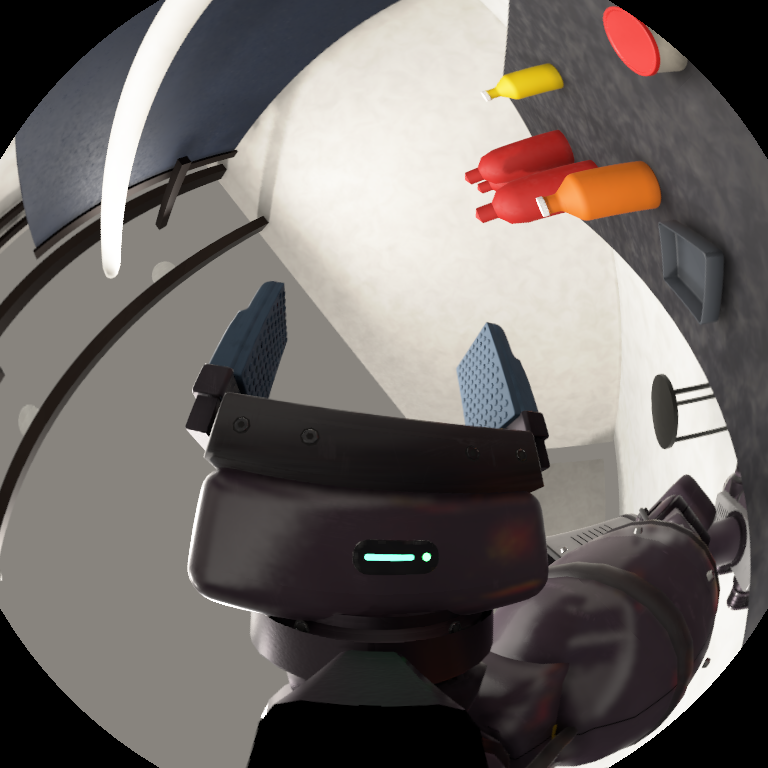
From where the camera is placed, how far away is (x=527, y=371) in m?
4.824

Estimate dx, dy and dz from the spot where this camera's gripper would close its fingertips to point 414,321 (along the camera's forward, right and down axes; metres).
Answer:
(4.866, 0.582, -1.164)

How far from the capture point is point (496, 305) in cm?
409.6

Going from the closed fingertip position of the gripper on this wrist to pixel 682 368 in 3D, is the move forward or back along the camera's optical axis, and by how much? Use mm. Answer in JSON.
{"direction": "forward", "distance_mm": 1192}

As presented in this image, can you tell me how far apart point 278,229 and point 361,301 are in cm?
224.3

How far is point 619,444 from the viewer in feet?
14.211

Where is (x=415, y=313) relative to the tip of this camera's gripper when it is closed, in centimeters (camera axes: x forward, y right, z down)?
(471.9, 58.7, -128.4)

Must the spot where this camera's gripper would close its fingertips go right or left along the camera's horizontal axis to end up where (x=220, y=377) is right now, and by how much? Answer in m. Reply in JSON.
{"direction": "left", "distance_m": 0.048}

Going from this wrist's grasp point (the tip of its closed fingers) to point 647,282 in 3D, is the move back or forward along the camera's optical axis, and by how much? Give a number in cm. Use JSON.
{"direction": "forward", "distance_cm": 38.3}

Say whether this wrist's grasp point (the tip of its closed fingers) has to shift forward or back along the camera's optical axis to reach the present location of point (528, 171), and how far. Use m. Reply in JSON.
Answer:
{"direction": "forward", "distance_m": 0.678}

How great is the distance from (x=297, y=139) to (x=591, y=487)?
37.822 ft

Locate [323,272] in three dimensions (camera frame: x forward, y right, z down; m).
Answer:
(4.821, -1.177, -2.170)

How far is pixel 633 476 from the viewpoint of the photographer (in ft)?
10.055

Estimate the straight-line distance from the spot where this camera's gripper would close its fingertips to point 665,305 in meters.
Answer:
0.869

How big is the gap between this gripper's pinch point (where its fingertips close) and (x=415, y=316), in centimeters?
496.4

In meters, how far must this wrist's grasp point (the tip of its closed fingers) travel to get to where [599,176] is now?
0.648

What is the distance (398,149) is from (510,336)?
360.6cm

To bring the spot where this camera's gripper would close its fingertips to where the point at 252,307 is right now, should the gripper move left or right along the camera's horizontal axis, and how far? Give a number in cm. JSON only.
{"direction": "left", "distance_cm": 5.0}

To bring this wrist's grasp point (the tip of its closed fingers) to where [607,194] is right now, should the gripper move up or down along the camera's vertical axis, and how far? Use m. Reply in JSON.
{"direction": "up", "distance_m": 0.374}

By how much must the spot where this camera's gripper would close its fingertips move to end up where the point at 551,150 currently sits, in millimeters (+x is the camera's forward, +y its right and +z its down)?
(539, 715, -969)
